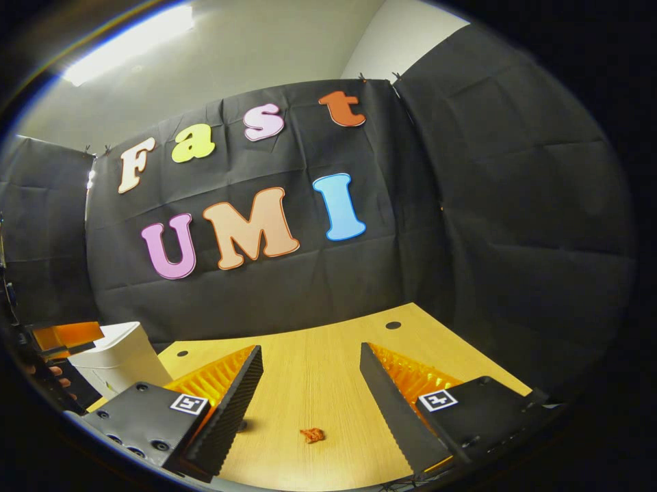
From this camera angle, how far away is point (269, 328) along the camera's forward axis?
0.94 meters

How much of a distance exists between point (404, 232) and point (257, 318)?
795mm

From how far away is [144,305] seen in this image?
847 millimetres

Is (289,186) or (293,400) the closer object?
(293,400)

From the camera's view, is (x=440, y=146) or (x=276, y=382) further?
(x=440, y=146)

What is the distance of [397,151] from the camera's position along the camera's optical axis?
0.96 m

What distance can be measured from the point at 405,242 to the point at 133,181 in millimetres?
1494

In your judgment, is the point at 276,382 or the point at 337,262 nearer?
the point at 276,382

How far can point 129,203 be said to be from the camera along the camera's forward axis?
0.85 m

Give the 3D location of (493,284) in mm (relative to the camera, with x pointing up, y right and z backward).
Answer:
(-153, 682, -729)

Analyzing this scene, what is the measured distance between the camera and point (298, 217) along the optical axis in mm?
972

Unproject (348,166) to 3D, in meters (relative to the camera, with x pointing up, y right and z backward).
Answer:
(0.425, 0.101, -1.000)

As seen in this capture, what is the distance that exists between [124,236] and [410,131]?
1.62 m

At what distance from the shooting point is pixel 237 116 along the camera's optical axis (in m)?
0.97

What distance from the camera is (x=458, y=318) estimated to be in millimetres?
966

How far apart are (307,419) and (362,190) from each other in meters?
0.98

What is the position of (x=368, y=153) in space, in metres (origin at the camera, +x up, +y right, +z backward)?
(0.505, 0.200, -0.993)

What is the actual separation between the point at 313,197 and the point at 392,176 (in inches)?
14.92

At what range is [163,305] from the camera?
34.06 inches

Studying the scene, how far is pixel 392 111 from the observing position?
0.96 meters

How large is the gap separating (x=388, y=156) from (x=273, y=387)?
44.35 inches
